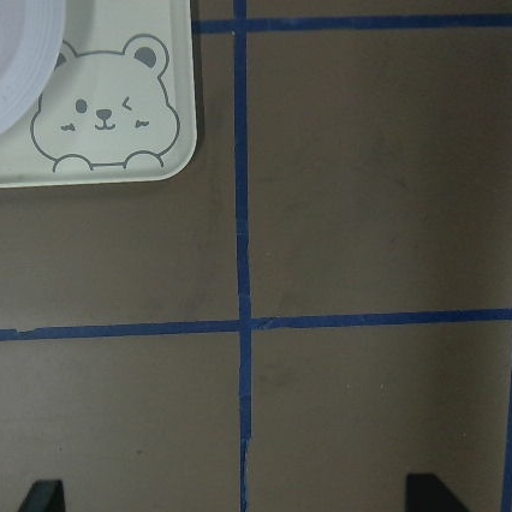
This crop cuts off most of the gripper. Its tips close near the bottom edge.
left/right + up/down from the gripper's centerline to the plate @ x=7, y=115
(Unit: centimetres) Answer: left: 15 cm, up: 16 cm
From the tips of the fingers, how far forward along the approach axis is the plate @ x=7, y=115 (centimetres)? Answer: around 29 cm
